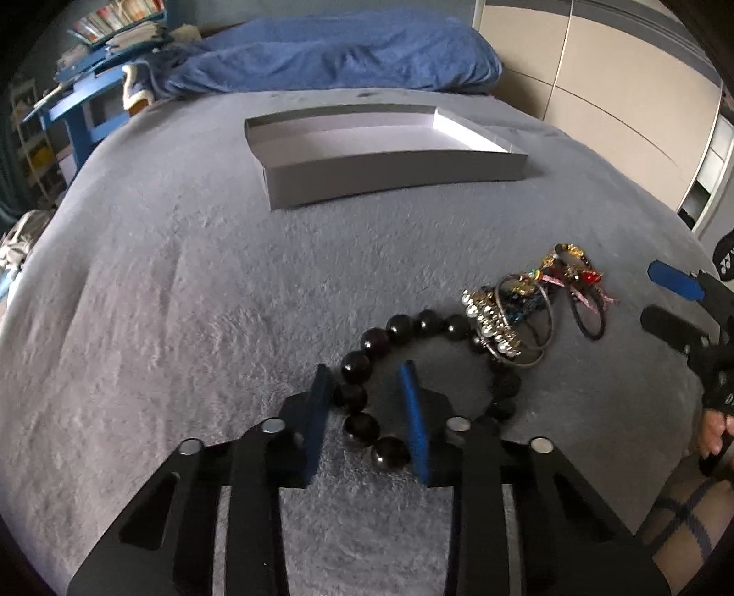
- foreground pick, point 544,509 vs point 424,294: Point 544,509
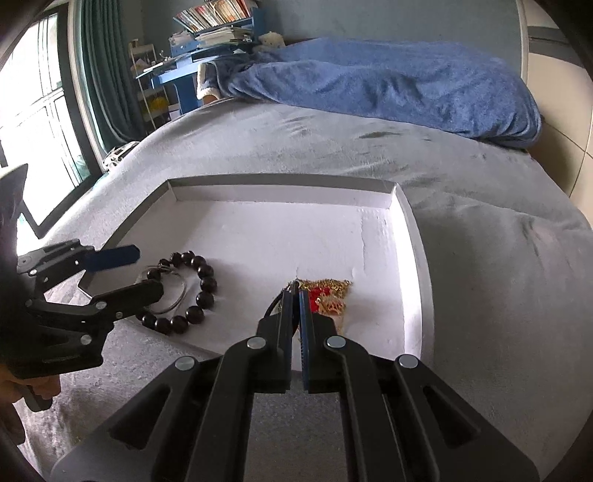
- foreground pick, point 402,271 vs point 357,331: Point 357,331
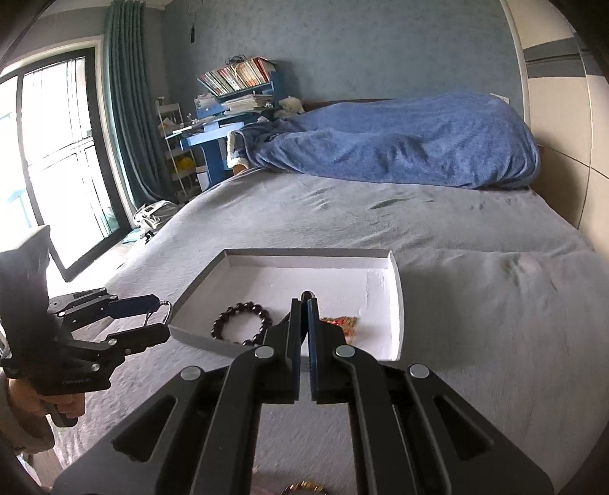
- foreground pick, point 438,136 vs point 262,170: Point 438,136
